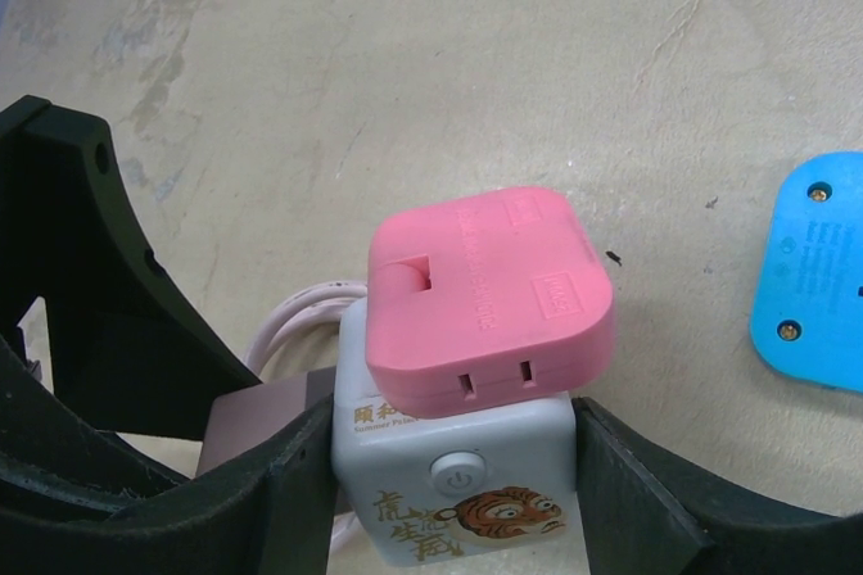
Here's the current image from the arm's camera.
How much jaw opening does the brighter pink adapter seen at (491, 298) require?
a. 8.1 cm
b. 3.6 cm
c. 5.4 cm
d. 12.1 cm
c
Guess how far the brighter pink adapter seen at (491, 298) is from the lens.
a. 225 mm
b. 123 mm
b
